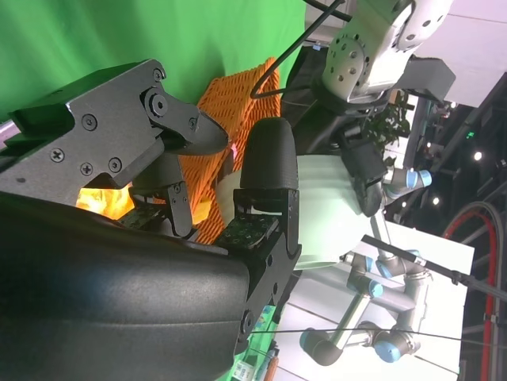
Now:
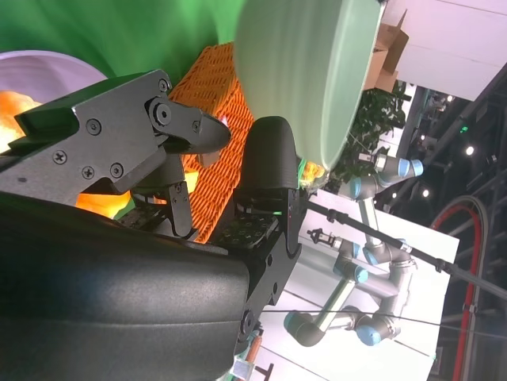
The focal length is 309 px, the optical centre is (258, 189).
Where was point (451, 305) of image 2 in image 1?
[472, 316]
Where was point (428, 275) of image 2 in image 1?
[444, 287]
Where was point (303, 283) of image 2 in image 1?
[318, 300]
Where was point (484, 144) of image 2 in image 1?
[492, 149]
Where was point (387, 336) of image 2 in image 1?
[407, 352]
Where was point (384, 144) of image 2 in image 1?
[390, 154]
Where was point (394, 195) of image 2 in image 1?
[403, 204]
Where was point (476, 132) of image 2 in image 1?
[483, 138]
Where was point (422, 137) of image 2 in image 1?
[428, 145]
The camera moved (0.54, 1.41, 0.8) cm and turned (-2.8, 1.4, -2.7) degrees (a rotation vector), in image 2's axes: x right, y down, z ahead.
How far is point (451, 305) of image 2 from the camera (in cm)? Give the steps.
In image 1: (472, 316)
Lens distortion: small
Without the rotation = (472, 316) rotated by (2.8, -1.4, 2.7) degrees = (451, 306)
Parallax in y = 306 - 305 = 1 px, too small to triangulate
Depth ~ 381.2 cm
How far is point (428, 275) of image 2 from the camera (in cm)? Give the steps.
In image 1: (444, 287)
Lens distortion: small
Without the rotation = (444, 287) rotated by (2.8, -1.4, 2.7) degrees = (427, 278)
Parallax in y = 278 - 275 = 3 px, too small to triangulate
Depth ~ 182.7 cm
